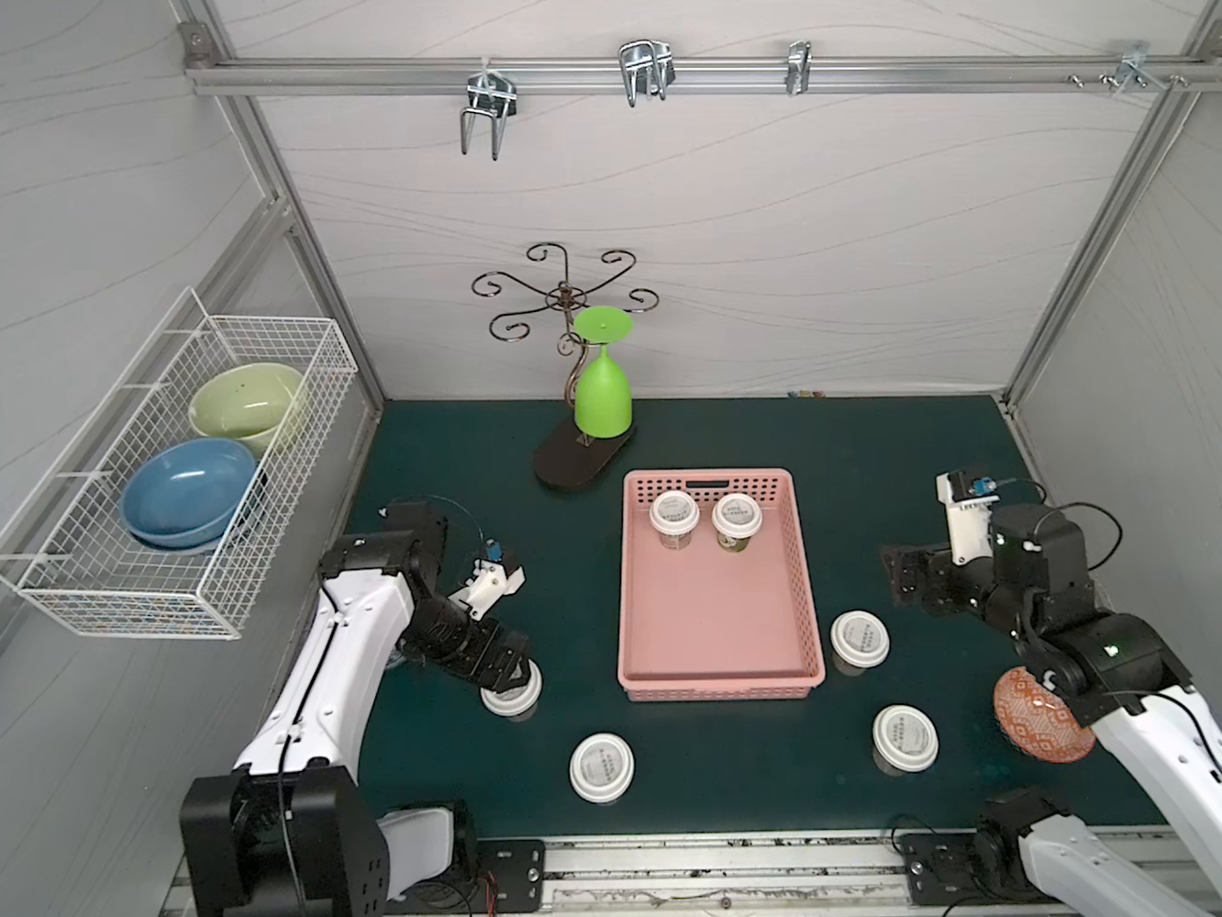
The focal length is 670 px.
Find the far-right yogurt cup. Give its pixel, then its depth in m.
(737, 516), 0.997 m
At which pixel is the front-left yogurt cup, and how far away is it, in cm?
(601, 768), 76.5 cm
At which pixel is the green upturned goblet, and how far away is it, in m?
(605, 416), 0.931 m
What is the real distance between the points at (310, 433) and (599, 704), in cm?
48.4
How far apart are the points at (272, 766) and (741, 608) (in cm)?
64.4
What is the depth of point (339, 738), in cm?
44.0
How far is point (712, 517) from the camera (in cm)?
98.7
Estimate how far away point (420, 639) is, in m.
0.664
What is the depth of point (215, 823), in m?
0.393
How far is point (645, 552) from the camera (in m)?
1.022
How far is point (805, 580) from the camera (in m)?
0.907
